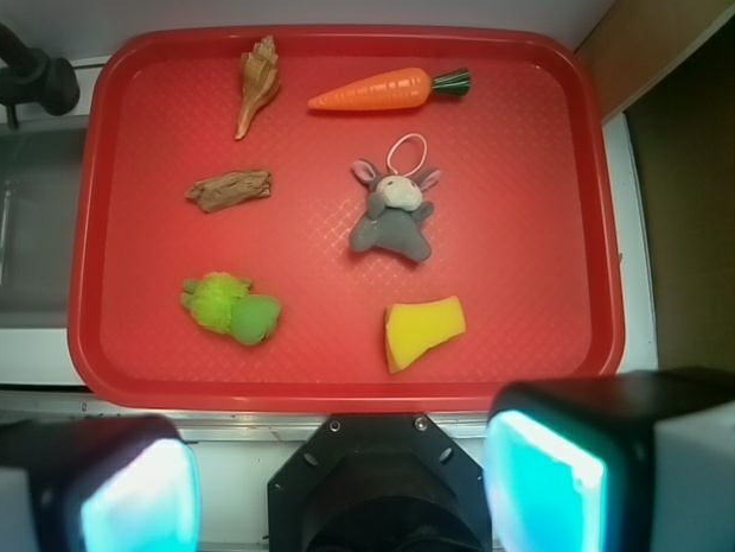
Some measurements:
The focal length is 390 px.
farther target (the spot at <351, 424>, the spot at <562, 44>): the spot at <562, 44>
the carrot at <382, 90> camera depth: 298mm
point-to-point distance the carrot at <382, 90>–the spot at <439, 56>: 71mm
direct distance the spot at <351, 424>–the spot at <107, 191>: 255mm
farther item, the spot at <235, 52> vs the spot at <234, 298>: the spot at <235, 52>
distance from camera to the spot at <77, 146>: 294mm
